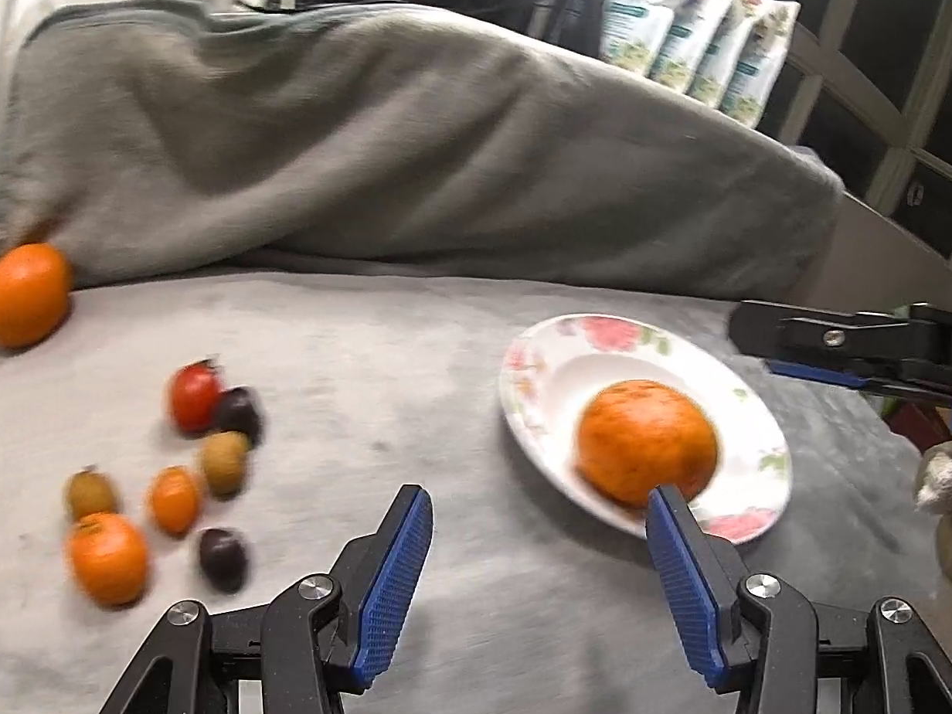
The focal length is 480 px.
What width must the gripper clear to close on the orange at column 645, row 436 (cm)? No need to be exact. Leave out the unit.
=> 7
